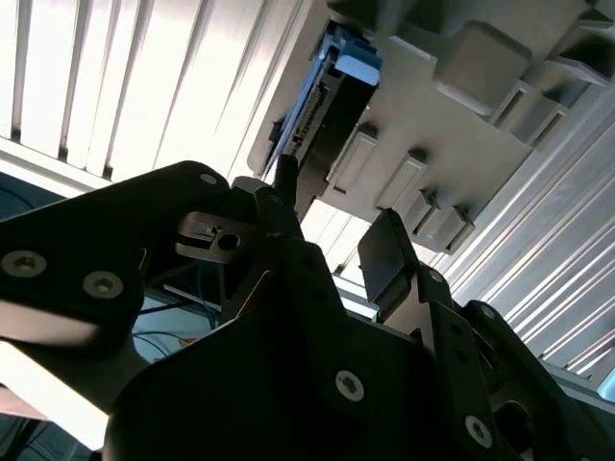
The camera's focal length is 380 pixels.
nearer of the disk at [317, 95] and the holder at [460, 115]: disk
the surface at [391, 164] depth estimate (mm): 318
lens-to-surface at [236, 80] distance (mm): 294
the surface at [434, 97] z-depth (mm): 289
